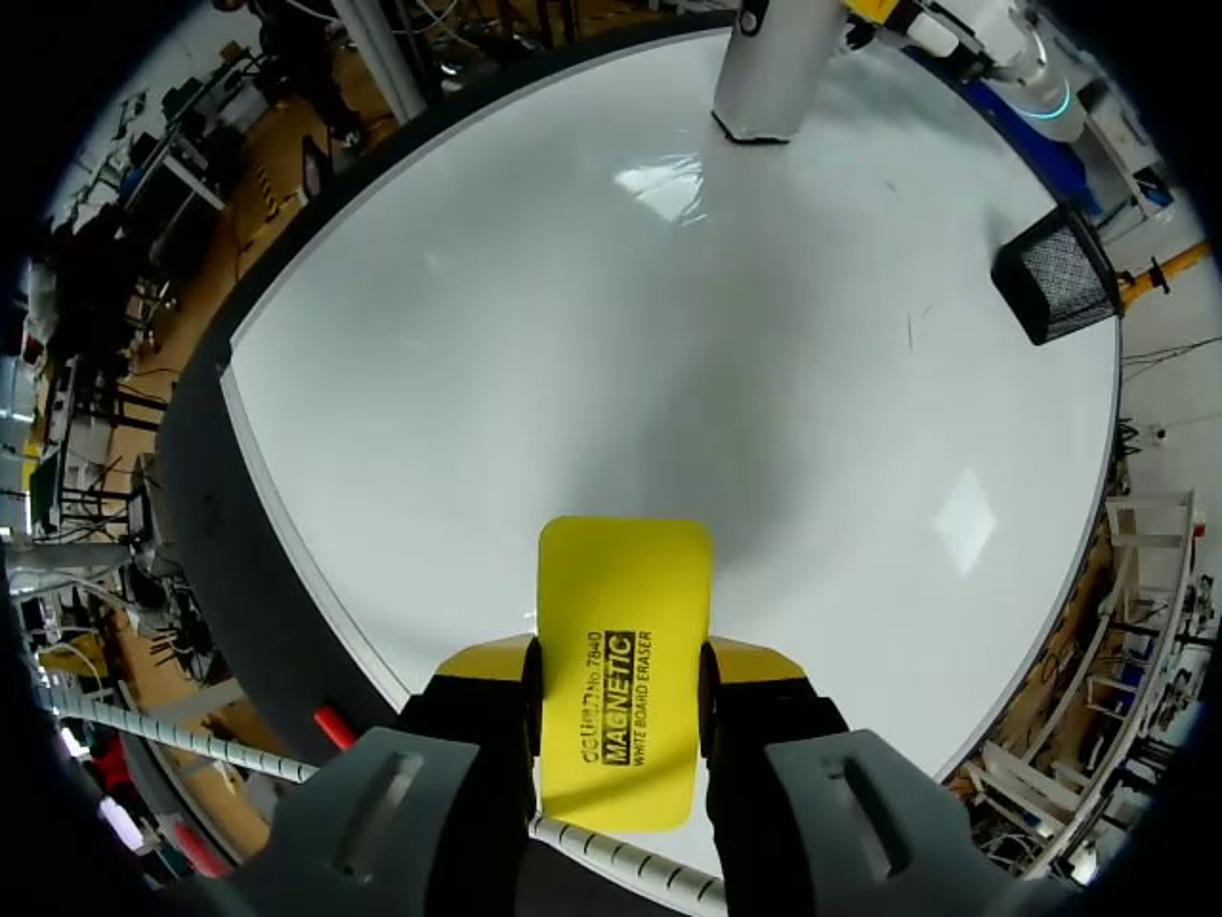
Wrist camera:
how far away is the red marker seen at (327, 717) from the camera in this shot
160 mm

